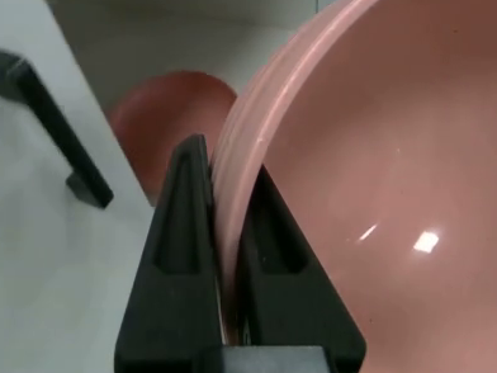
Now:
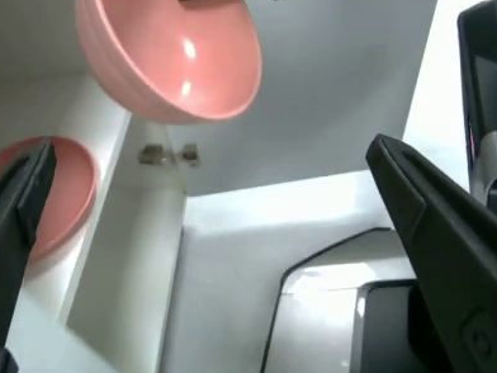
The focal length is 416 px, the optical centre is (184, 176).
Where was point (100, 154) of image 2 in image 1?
hidden
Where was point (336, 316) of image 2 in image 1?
hidden
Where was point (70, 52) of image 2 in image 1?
[247, 4]
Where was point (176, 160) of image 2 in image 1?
hidden
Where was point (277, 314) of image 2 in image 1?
hidden
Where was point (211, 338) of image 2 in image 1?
hidden
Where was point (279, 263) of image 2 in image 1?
hidden
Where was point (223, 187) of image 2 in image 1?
hidden
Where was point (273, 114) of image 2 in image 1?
hidden
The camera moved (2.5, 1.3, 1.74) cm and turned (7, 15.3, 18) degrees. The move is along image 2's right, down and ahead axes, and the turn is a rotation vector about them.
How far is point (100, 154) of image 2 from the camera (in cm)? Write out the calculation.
Match in image 1: hidden, so can't triangulate
Depth ≈ 48.9 cm
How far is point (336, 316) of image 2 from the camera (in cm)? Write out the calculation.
Match in image 1: hidden, so can't triangulate
Depth ≈ 50.4 cm
